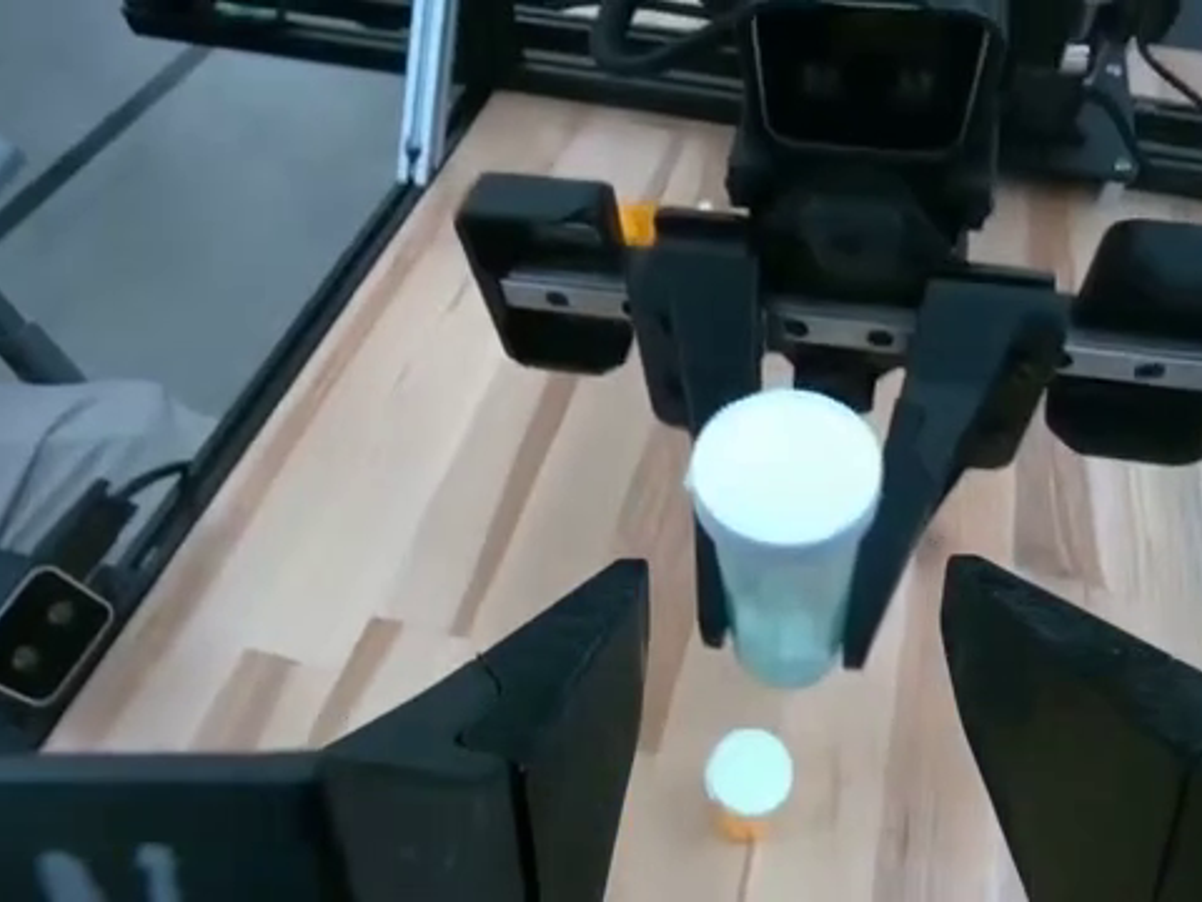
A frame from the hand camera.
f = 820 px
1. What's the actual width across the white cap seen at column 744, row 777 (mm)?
Roughly 27 millimeters.
